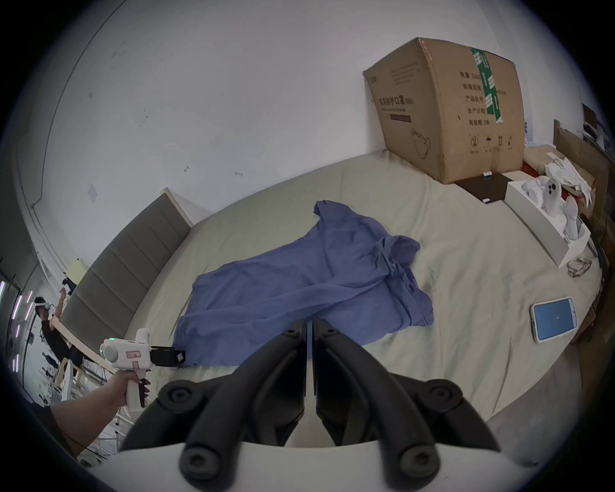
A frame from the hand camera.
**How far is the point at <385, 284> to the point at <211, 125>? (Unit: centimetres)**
~120.4 centimetres

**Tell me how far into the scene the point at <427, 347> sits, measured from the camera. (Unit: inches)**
~8.3 inches

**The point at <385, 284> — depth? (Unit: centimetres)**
~31.9 centimetres

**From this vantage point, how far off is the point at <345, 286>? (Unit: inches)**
~13.2 inches

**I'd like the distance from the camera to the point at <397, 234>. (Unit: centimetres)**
~40.4 centimetres

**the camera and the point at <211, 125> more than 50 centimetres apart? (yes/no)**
Yes

